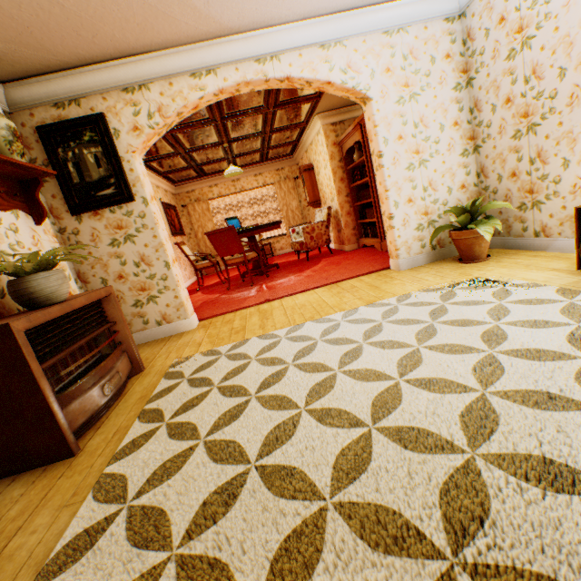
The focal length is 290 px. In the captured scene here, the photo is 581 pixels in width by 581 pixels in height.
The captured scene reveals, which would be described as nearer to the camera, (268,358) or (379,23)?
(268,358)

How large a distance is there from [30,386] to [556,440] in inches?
101

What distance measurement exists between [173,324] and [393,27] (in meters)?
4.63

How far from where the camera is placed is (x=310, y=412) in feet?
5.15

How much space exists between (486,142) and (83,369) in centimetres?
510

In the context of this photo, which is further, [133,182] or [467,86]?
[467,86]

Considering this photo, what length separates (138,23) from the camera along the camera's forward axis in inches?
109

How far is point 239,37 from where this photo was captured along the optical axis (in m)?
3.28

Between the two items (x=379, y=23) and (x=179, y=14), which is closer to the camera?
(x=179, y=14)

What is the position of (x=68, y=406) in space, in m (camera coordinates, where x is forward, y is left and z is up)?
(1.91, 1.46, -0.76)

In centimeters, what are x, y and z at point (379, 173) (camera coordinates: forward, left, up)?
(398, -123, 160)

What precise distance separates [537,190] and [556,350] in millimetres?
2591

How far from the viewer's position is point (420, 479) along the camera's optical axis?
107 cm

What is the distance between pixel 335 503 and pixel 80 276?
396 centimetres

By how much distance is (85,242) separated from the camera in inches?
142

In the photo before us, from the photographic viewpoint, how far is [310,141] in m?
7.82

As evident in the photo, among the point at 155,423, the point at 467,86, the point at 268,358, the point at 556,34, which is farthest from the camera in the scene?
the point at 467,86

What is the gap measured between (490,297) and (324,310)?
1.57 m

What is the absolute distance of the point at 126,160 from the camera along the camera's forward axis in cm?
348

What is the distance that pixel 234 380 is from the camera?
2.17 metres

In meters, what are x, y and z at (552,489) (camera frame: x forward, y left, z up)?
(0.92, -0.83, -0.63)

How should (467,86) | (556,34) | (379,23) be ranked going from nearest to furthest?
1. (556,34)
2. (379,23)
3. (467,86)

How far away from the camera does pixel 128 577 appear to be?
980mm
